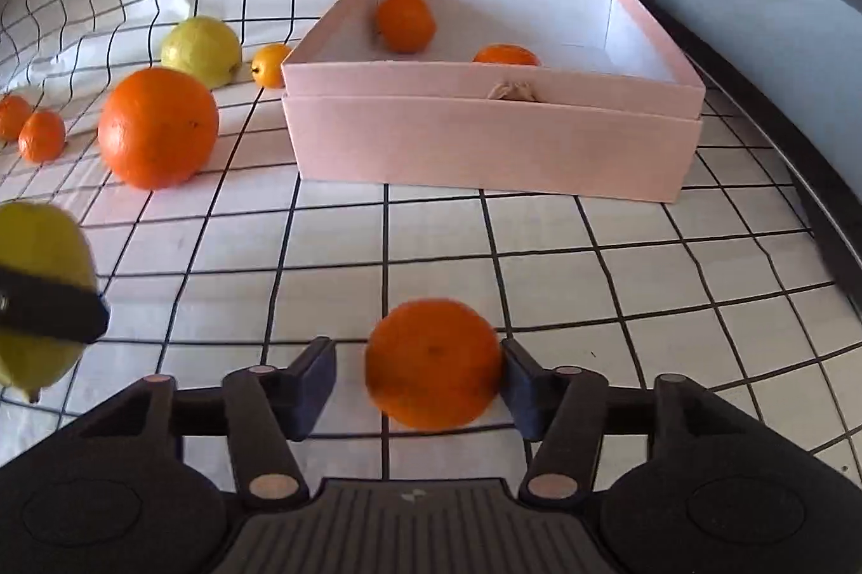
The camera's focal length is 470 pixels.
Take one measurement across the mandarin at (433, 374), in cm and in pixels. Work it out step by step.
Physical size ≈ 3.7 cm
Endpoints: (433, 298), (433, 431)
Size in pixels = 431 - 298 = 133 px
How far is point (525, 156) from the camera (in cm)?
21.4
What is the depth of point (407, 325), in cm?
12.4
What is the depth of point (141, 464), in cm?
5.4
